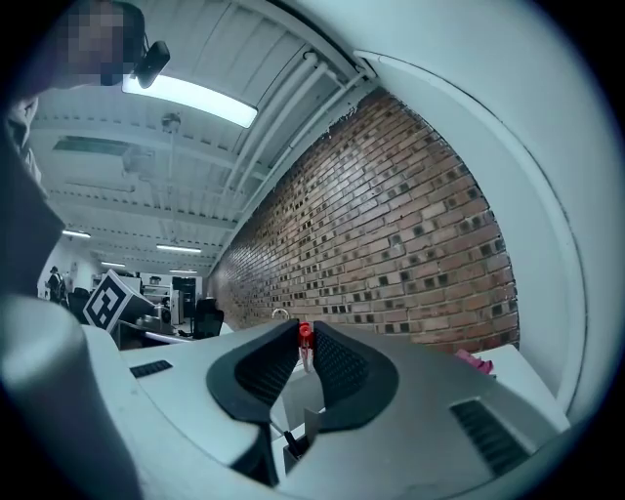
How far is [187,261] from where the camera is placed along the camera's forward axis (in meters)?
3.815

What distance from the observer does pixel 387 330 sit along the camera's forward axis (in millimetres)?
642

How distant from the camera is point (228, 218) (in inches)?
119.11

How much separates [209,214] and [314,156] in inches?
105.29

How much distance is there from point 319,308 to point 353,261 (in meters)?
0.416

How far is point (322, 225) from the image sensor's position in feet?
3.527

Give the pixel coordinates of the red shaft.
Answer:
[306, 335]

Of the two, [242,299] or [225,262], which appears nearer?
[242,299]

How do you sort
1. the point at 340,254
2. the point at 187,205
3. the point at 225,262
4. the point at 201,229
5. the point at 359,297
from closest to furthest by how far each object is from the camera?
the point at 359,297 < the point at 340,254 < the point at 187,205 < the point at 201,229 < the point at 225,262

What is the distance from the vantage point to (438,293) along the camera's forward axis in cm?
50.1

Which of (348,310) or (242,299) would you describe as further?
(242,299)

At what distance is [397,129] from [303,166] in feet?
3.037

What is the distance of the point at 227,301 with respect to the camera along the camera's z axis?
301.2 centimetres

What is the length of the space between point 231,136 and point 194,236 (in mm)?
3059

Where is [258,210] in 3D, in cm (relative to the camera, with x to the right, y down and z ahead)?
(-78.1, -58.2, 210.4)

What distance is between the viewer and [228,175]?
1.980 meters

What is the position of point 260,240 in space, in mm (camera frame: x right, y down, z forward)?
(-662, -112, 1887)

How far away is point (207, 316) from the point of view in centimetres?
144.9
